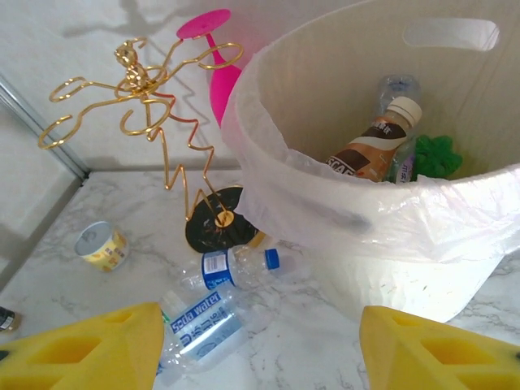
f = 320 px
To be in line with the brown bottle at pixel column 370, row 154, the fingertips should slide one hundred two millimetres to the right.
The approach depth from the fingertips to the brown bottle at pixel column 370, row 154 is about two hundred twenty-five millimetres.
